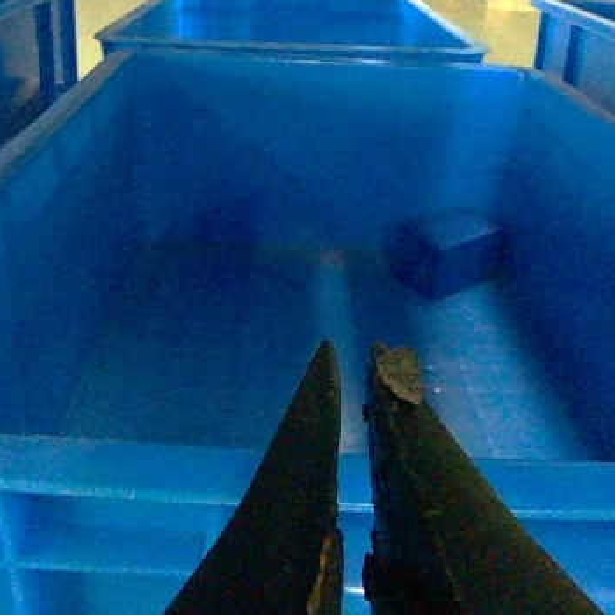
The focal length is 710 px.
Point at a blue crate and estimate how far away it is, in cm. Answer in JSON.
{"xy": [267, 21], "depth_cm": 95.5}
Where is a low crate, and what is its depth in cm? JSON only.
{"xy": [21, 420], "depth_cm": 31.1}
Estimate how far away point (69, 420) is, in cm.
38.9
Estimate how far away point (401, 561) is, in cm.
7.6
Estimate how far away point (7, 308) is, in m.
0.290
